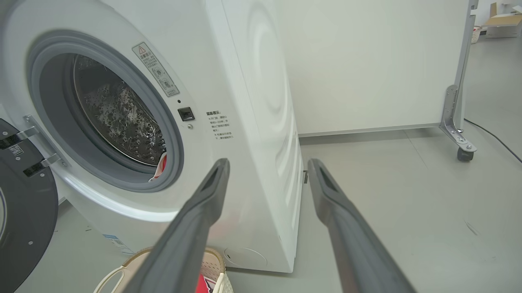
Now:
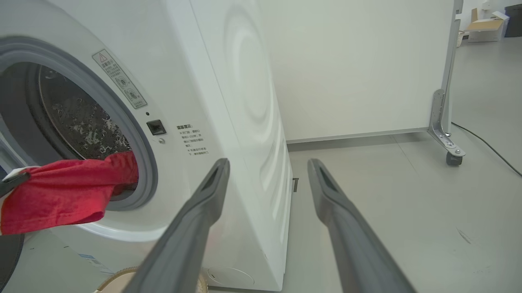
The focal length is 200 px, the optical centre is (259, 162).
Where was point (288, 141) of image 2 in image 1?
[300, 135]
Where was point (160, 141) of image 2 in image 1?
[188, 126]
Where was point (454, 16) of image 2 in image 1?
[469, 12]
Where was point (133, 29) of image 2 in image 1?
[173, 25]
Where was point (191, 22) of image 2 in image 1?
[222, 19]
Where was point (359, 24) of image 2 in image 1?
[373, 19]
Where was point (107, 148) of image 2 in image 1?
[137, 133]
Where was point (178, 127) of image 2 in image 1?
[207, 113]
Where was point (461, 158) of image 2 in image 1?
[472, 153]
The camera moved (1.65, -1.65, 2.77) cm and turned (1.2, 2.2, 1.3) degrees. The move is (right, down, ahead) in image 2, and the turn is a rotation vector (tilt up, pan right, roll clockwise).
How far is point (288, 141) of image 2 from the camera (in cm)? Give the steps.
Same point in image 1: (300, 135)
Lens distortion: small
With the camera's turn undone = (300, 135) rotated by (-1.2, -2.2, -1.3) degrees = (291, 139)
Disparity in x = 291 − 288 = 3 px, too small to triangulate
Depth ≈ 94.3 cm
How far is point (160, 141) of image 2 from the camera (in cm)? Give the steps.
Same point in image 1: (188, 126)
Lens distortion: small
With the camera's turn undone = (188, 126) rotated by (-1.2, -2.2, -1.3) degrees = (179, 132)
Disparity in x = 179 − 160 = 19 px
Pixels from centre = 179 − 259 = -80 px
Depth = (focal length × move right − pixels from centre × move ahead) / disparity = (200 × 1.65 − (-80) × 2.77) / 19 = (330 − (-221.6)) / 19 = 551.6 / 19 = 29.0 cm
